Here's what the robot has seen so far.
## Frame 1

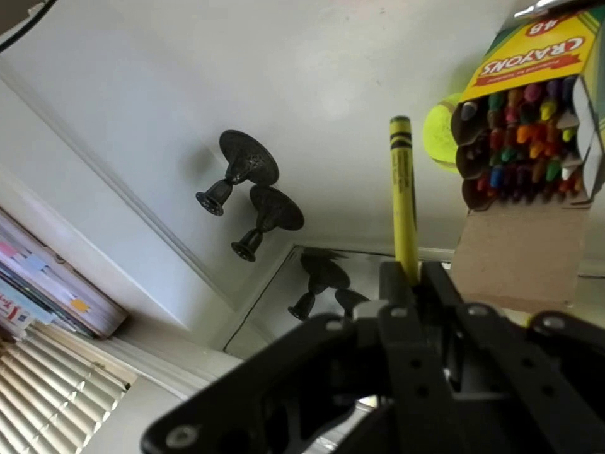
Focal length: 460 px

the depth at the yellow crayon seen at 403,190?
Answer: 0.172 m
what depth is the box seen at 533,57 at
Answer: 0.256 m
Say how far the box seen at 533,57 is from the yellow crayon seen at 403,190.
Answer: 0.150 m
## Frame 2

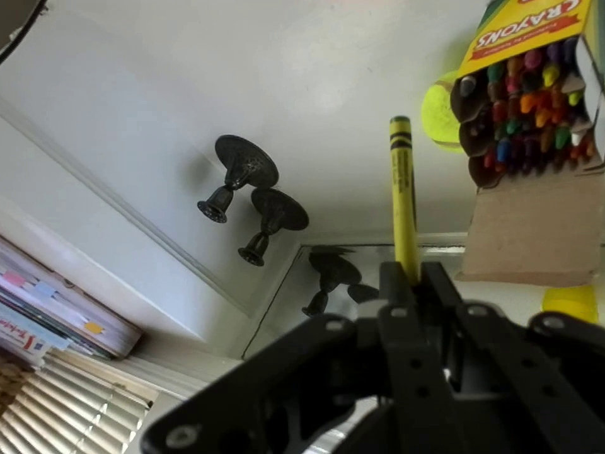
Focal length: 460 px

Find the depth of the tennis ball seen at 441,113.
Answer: 0.335 m
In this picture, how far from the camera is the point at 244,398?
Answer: 0.093 m
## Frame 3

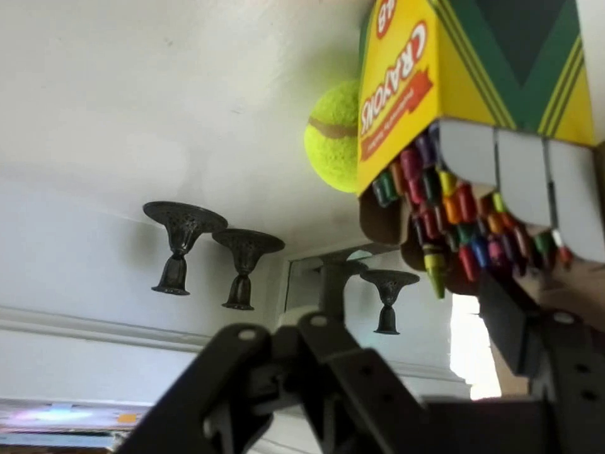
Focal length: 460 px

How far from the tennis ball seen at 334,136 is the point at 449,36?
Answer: 0.113 m
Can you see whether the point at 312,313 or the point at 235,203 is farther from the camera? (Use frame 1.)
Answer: The point at 312,313
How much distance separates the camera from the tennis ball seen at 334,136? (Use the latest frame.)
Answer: 0.239 m
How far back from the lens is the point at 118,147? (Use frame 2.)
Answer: 0.558 m
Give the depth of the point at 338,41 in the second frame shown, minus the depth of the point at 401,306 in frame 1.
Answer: 0.267 m
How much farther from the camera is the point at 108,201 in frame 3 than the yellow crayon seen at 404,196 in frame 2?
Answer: 0.345 m
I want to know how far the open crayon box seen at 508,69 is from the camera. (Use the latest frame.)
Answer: 0.132 m
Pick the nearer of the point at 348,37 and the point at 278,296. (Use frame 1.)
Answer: The point at 348,37
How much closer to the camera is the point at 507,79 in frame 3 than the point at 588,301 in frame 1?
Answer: 0.329 m
